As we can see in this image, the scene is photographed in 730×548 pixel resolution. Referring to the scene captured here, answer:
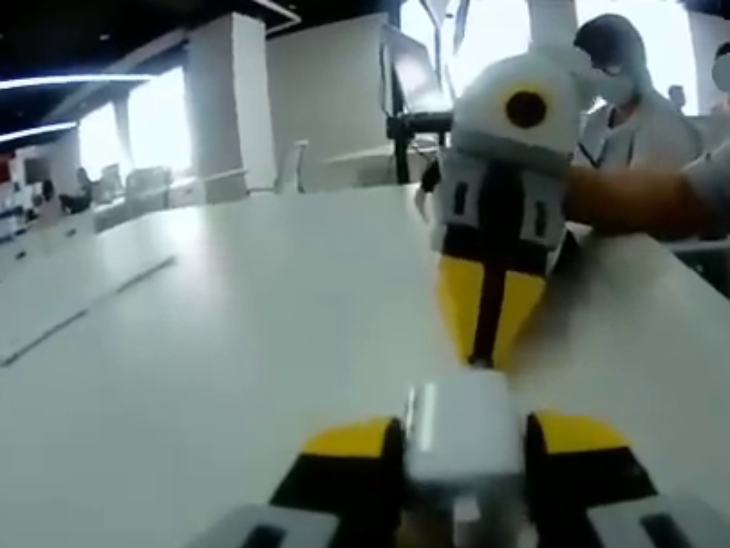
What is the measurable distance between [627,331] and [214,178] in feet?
12.288

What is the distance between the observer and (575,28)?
3441 mm

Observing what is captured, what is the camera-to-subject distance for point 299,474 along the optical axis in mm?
85

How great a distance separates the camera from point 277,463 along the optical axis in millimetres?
142

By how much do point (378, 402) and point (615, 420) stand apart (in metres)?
0.104

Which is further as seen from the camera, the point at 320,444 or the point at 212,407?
the point at 212,407

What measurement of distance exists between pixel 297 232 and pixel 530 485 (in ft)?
1.554

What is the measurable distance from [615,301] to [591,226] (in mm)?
156

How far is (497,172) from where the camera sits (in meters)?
0.215

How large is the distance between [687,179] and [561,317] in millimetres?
277

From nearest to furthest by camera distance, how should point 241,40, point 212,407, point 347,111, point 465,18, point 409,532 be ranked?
1. point 409,532
2. point 212,407
3. point 465,18
4. point 241,40
5. point 347,111

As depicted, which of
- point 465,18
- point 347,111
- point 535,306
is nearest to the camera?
point 535,306

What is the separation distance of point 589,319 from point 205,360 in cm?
24.0

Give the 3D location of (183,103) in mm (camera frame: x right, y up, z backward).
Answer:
(-2821, 2347, -4784)

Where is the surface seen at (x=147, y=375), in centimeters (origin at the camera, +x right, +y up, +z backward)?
(-14.8, -6.8, -21.8)

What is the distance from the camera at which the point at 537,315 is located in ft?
0.703

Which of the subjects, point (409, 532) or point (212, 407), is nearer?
point (409, 532)

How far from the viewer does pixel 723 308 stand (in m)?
0.158

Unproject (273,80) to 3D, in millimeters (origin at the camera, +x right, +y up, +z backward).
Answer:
(-1429, 2661, -4847)

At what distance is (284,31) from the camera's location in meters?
4.606

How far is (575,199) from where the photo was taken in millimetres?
309

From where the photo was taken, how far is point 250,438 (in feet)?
0.519

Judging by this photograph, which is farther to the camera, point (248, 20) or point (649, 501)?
point (248, 20)
